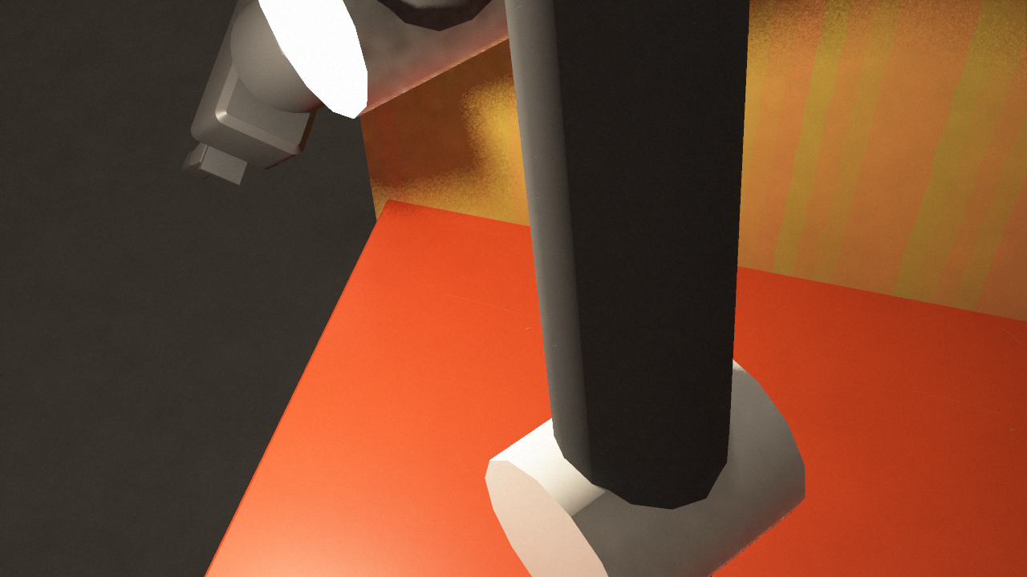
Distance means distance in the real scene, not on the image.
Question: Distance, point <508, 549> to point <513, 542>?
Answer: 16.8cm

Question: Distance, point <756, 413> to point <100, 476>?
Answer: 121.4cm

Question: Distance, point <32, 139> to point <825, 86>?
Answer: 152.8cm

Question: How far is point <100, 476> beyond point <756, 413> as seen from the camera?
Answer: 104.5cm

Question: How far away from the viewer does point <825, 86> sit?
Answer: 68.0cm

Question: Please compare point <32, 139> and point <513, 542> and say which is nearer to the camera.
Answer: point <513, 542>

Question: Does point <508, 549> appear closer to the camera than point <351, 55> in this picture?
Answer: nope

